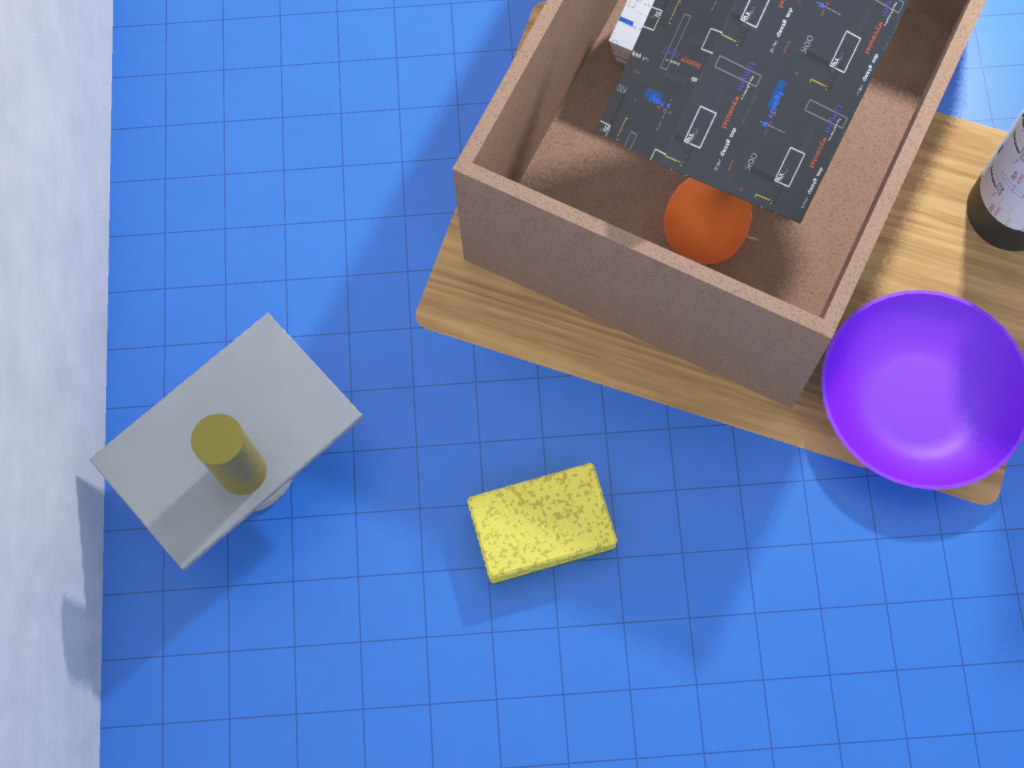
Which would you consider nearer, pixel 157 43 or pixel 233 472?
pixel 233 472

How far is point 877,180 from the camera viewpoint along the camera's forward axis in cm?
123.4

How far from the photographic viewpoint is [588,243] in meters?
1.066

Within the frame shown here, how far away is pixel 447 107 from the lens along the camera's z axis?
1.267 metres

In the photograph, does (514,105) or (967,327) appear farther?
(967,327)

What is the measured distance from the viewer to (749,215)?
46.00 inches

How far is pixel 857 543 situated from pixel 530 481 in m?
0.263

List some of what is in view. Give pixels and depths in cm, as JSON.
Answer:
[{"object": "cylinder", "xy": [228, 454], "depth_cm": 99.3}, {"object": "bowl", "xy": [925, 389], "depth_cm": 117.5}]

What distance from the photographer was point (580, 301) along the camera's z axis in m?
1.182

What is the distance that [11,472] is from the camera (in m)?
0.953

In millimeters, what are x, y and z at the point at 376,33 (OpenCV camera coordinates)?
(-121, -313, 1291)

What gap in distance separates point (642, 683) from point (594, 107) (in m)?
0.496

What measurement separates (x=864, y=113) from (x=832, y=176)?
0.068m

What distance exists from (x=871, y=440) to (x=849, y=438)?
25 millimetres

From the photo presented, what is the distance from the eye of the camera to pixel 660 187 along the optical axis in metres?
1.236

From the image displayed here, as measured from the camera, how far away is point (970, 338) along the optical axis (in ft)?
3.860

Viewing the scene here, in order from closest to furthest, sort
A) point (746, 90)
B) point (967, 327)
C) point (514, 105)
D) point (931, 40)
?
point (746, 90) < point (514, 105) < point (967, 327) < point (931, 40)

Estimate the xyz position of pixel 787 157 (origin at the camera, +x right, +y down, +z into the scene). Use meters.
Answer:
(0.201, -0.165, 1.055)
